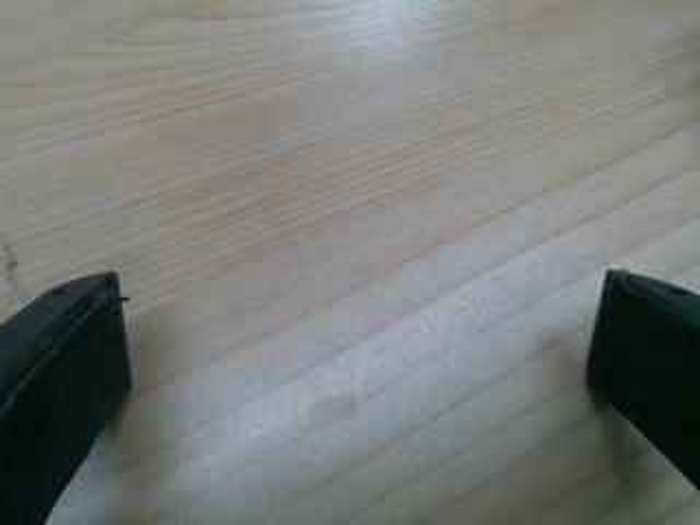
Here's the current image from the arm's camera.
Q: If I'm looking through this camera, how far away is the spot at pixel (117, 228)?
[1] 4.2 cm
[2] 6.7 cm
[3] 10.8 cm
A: [3] 10.8 cm
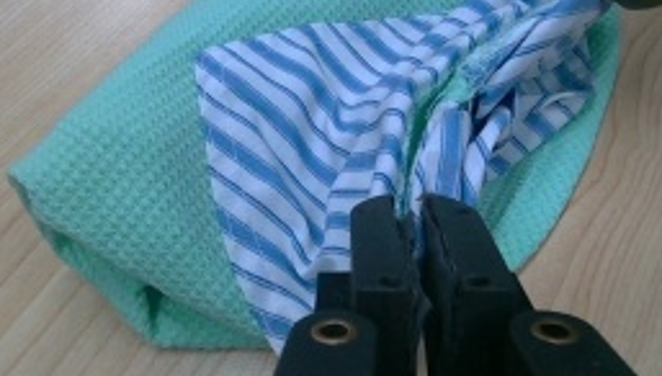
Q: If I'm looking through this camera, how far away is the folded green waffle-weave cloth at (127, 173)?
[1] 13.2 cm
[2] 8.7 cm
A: [1] 13.2 cm
